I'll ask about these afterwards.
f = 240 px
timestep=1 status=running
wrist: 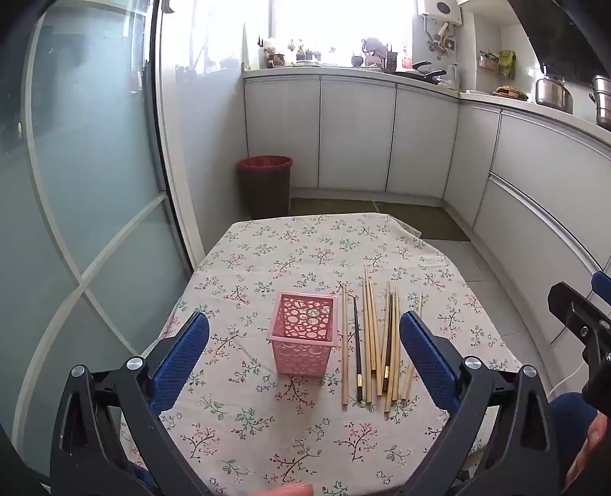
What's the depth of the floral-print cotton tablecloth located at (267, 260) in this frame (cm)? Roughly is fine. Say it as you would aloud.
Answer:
Fifty-two centimetres
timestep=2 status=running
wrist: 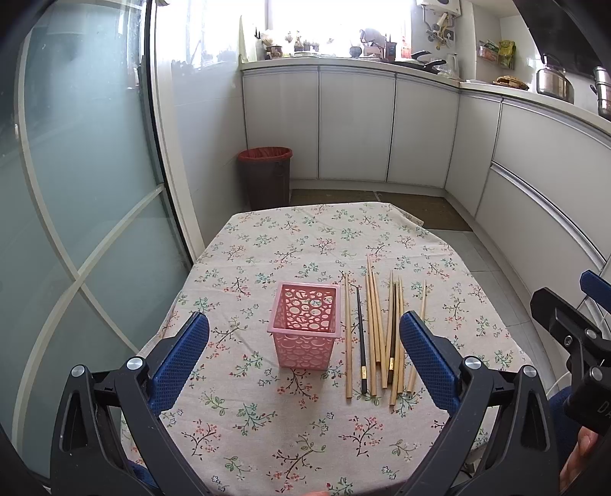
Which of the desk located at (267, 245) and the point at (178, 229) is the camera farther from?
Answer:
The desk located at (267, 245)
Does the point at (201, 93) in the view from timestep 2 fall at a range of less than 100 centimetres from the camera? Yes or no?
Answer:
Yes
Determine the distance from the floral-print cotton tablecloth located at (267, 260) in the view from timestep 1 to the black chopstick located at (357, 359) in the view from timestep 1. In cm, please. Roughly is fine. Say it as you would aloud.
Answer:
Thirty centimetres
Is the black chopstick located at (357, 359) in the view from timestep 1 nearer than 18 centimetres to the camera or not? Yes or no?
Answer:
No
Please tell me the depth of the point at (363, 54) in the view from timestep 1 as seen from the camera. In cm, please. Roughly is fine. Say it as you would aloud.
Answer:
One hundred twenty-six centimetres
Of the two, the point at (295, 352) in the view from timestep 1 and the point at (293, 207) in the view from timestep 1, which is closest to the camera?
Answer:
The point at (295, 352) in the view from timestep 1
